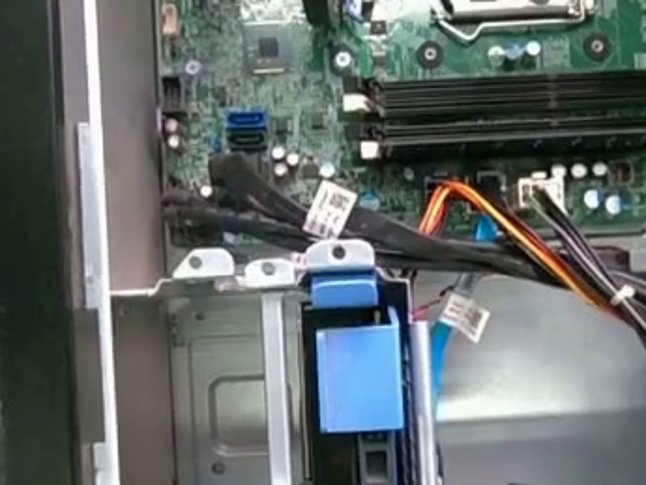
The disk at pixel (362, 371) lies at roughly 18.5 cm from the camera.
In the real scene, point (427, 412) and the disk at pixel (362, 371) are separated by 2.5 cm, point to point.
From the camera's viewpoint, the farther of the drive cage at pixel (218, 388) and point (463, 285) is the drive cage at pixel (218, 388).
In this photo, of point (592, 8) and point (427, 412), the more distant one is point (592, 8).
